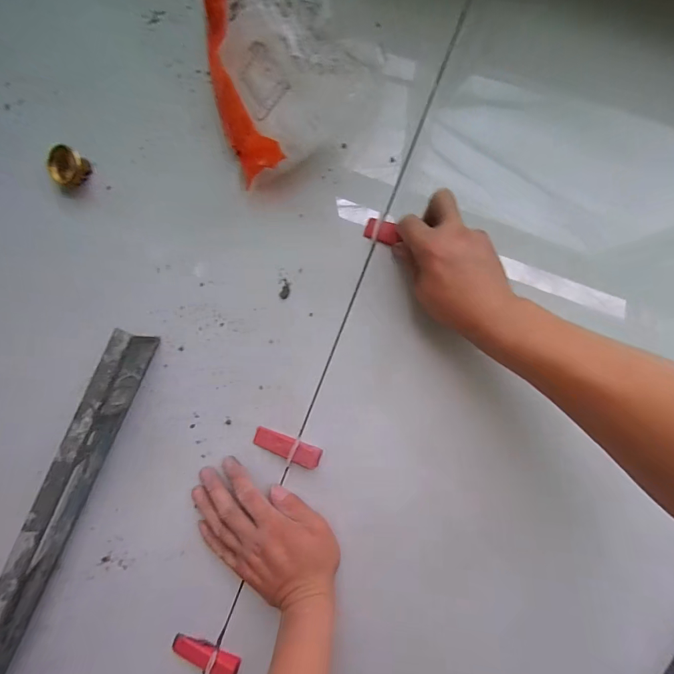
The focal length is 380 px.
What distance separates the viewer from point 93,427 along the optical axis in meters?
0.398

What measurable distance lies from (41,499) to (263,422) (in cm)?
23.0

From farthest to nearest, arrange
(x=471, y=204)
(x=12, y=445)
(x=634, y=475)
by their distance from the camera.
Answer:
(x=471, y=204) > (x=12, y=445) > (x=634, y=475)

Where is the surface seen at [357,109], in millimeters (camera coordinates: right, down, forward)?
(22, -240, 399)

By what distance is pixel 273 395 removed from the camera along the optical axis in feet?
1.348

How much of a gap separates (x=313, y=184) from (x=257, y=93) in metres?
0.100

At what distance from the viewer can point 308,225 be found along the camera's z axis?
0.410 metres

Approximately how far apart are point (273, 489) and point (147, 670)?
0.281 m

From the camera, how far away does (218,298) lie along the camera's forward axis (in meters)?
0.420

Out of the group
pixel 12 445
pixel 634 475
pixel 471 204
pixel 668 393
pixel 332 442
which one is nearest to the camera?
pixel 668 393

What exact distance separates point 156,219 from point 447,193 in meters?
0.313

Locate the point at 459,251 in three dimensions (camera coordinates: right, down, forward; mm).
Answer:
(104, -73, 322)

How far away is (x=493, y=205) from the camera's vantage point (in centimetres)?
126.0

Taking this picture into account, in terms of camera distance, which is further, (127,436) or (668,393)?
(127,436)

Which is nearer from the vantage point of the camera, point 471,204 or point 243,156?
point 243,156

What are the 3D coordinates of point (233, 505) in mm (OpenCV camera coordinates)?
(-105, 170, 382)

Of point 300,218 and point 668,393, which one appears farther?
point 300,218

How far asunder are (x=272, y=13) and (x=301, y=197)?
0.153 metres

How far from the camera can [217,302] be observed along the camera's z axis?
1.380ft

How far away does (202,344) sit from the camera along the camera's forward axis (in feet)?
1.366

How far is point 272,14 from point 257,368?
1.019 ft

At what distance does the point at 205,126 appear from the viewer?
419 millimetres

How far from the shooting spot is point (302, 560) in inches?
14.24
